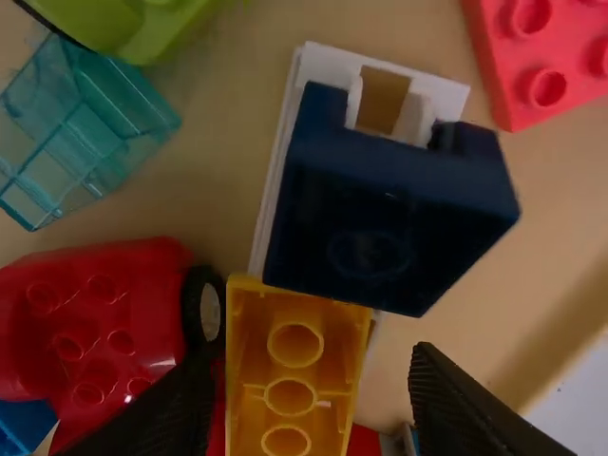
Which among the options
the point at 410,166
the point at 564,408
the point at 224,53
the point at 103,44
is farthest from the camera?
the point at 564,408

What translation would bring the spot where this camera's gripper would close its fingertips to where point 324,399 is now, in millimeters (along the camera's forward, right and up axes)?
(-2, 3, -8)

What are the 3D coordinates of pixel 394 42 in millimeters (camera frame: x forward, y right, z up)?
(92, 20, 47)

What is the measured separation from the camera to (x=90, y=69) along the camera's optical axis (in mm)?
79

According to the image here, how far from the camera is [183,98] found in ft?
0.32

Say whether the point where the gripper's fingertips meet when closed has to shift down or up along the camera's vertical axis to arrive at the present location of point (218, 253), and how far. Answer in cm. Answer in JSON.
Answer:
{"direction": "up", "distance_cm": 2.8}

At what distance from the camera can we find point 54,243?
0.379 ft

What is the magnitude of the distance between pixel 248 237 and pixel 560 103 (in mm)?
88

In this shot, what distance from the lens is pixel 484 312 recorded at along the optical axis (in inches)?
4.66

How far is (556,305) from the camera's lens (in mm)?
117

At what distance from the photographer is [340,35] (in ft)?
0.30

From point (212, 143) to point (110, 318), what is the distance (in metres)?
0.05

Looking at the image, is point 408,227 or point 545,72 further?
point 545,72

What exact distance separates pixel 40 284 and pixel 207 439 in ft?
0.19

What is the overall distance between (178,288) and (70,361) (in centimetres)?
3.5

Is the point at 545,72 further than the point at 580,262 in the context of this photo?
No

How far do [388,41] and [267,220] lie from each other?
0.06m

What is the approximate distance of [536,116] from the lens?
91mm

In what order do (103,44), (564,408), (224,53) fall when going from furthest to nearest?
(564,408) → (224,53) → (103,44)

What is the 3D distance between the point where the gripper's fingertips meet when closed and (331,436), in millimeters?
21

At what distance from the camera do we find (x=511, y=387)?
0.13 metres

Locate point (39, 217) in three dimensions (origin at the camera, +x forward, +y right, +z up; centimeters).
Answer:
(8.1, -6.0, 0.3)

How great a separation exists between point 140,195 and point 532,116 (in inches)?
4.25

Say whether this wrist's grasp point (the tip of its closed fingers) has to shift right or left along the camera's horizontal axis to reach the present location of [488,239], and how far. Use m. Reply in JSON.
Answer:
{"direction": "right", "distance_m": 0.025}

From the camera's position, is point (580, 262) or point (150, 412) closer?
point (150, 412)

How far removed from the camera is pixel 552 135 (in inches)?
3.88

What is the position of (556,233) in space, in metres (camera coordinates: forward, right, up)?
(0.108, 0.072, 0.000)
